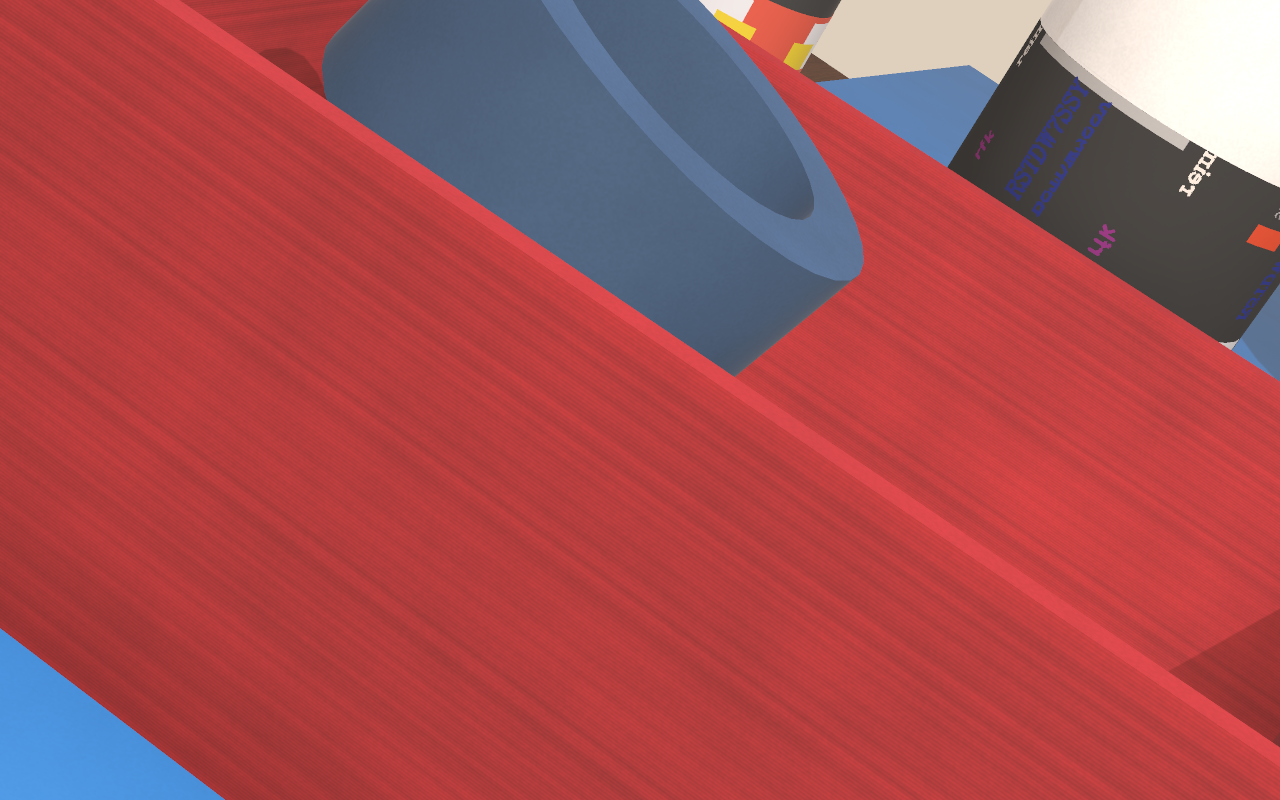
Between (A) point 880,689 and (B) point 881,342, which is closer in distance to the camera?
(A) point 880,689

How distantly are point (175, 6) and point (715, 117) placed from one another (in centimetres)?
14.4

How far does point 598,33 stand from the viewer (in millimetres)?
438

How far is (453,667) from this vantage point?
0.340m

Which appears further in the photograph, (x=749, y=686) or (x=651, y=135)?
(x=651, y=135)

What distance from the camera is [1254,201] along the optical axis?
0.484 m

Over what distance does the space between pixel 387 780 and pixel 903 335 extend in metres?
0.202

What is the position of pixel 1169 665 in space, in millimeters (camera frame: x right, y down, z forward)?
(129, 65, 496)

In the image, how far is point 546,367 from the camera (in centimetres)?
32.0

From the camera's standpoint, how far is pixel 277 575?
1.142ft

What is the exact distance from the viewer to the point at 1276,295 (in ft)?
3.702

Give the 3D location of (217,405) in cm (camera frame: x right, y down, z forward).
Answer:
(-7.2, 0.1, 34.4)

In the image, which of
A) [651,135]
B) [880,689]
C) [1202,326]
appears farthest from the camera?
[1202,326]

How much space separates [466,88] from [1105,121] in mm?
187

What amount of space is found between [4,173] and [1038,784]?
7.85 inches

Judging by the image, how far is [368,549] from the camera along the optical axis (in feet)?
1.116

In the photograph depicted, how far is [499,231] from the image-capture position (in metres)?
0.319

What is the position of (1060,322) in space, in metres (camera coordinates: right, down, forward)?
(0.101, -0.019, 0.485)

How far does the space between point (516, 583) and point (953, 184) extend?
199 mm

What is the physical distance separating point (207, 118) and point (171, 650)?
0.314 ft

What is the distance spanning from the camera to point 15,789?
1.119 ft

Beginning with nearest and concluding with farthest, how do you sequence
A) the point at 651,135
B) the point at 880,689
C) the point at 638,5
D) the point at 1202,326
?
the point at 880,689 < the point at 651,135 < the point at 638,5 < the point at 1202,326

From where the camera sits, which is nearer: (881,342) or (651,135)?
(651,135)
